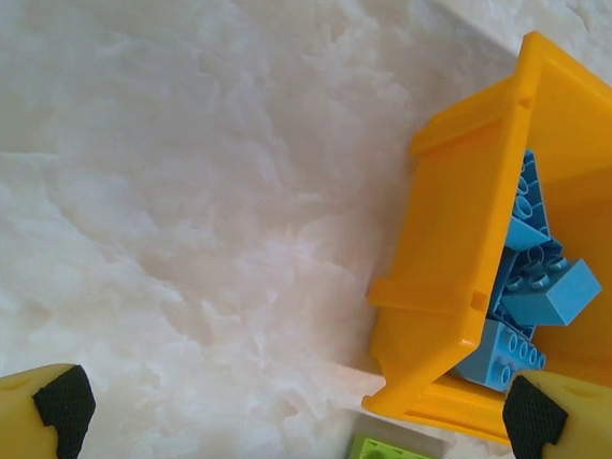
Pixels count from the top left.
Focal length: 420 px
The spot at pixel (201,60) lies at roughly 211mm from the camera.
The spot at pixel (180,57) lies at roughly 207mm from the camera.
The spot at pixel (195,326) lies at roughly 195mm from the camera.
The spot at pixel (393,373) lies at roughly 191mm from the camera.
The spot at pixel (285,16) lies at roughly 232mm from the camera.
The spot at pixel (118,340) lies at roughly 182mm from the camera.
